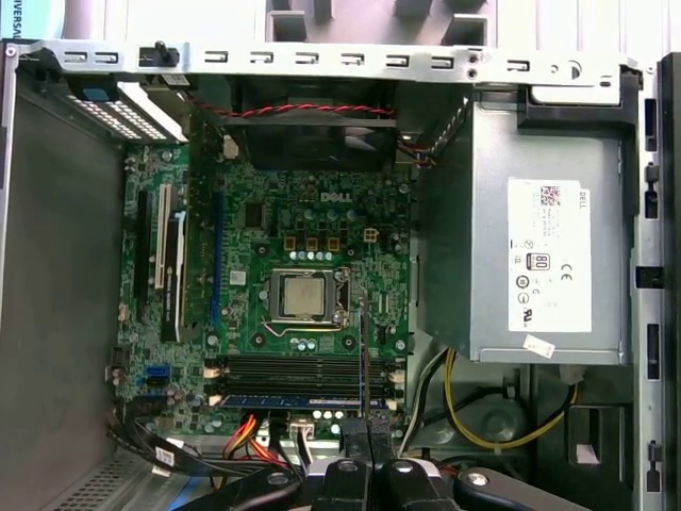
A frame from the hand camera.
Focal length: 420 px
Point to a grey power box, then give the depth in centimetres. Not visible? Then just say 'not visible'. (533, 266), 21.4 cm
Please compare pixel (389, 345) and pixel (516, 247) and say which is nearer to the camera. pixel (516, 247)
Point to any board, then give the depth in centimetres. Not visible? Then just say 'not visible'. (309, 229), 35.7 cm
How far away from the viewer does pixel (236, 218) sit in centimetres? 35.7 cm
